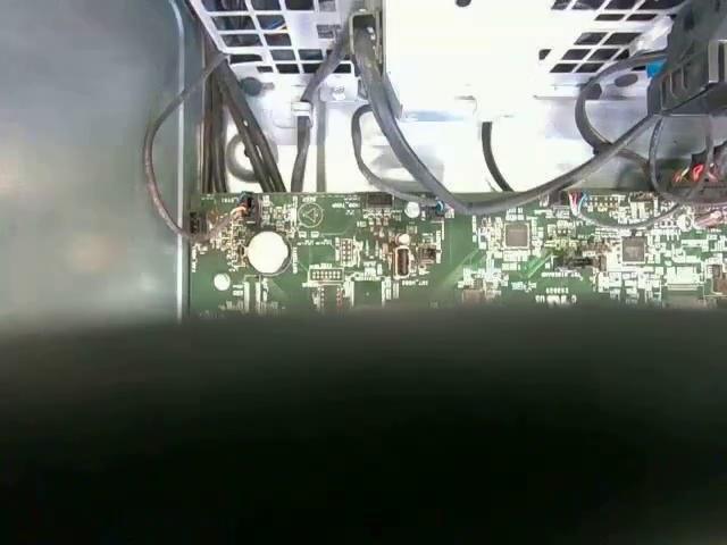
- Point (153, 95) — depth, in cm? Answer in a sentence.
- The depth of point (153, 95) is 19 centimeters.
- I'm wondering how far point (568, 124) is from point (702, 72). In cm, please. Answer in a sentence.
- From point (702, 72) to point (568, 124) it is 9 centimeters.
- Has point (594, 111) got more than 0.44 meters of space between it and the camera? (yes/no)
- no
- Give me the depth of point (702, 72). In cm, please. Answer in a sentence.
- Point (702, 72) has a depth from the camera of 15 centimeters.
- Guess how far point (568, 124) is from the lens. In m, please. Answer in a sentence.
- From the lens, point (568, 124) is about 0.24 meters away.
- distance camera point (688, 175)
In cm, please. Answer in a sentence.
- The range from the camera to point (688, 175) is 22 centimeters.
